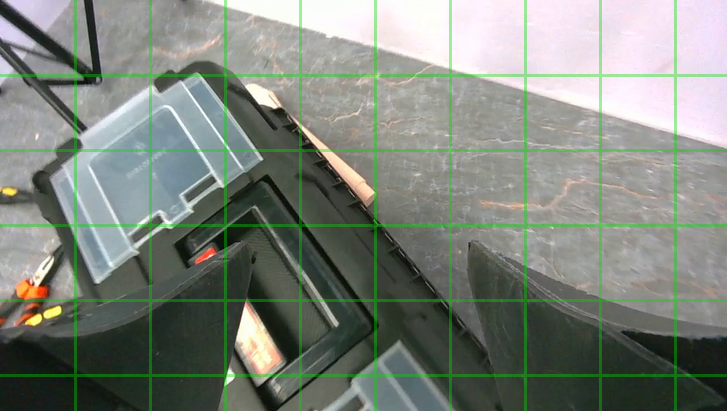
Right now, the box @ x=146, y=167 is 20.2 centimetres from the gripper tips.
